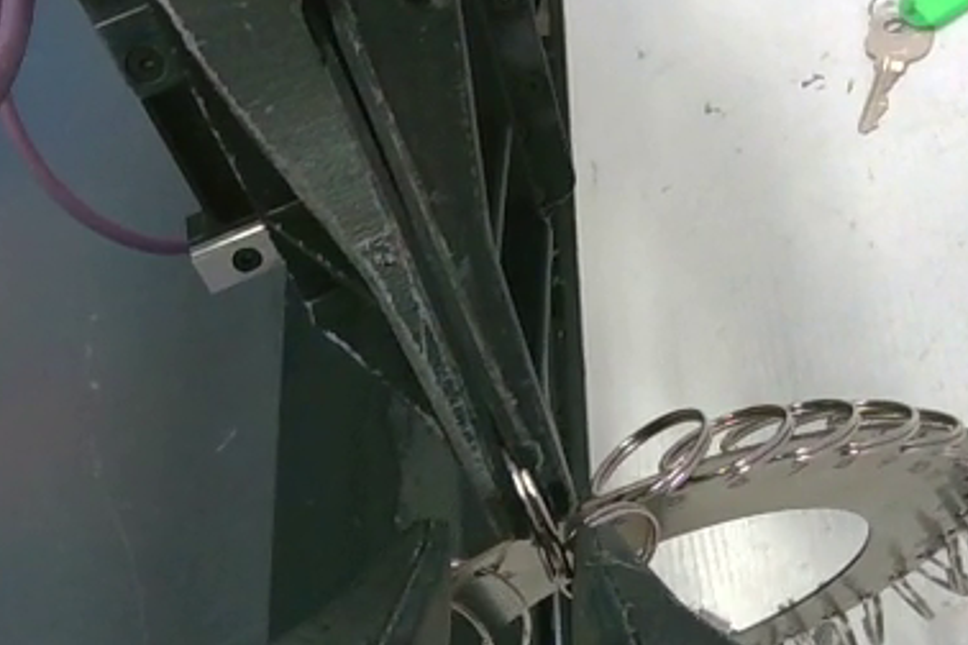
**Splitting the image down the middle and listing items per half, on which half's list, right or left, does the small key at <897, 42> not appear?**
Left.

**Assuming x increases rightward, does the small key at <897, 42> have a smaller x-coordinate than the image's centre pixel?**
No.

